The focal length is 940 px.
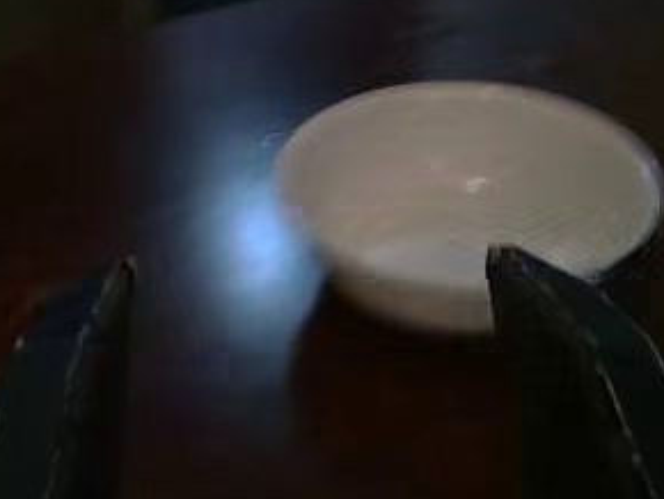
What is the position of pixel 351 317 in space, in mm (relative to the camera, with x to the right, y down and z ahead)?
(7, 27, 391)

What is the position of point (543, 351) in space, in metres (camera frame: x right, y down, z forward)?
(0.021, 0.010, 0.097)

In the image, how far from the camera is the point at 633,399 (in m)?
0.083

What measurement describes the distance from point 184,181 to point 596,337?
1.319ft

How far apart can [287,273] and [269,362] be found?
5.9 cm

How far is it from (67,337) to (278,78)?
499 mm

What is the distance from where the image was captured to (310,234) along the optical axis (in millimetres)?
373

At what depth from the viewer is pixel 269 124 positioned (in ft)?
1.731

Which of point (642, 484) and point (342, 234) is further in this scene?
point (342, 234)

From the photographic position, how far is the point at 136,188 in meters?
0.473

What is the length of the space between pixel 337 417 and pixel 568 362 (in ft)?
0.852

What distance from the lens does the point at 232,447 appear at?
1.093 feet

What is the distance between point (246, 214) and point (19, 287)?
0.372 ft

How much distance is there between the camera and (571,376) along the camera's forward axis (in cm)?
9.0

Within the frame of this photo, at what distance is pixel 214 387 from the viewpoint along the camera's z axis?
35.8 cm

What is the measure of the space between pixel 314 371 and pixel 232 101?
0.775 feet

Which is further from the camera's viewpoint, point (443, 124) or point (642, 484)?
point (443, 124)

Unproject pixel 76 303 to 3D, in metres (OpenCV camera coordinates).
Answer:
(-0.027, 0.006, 0.096)

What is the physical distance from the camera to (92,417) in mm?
83

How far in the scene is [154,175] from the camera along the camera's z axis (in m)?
0.484
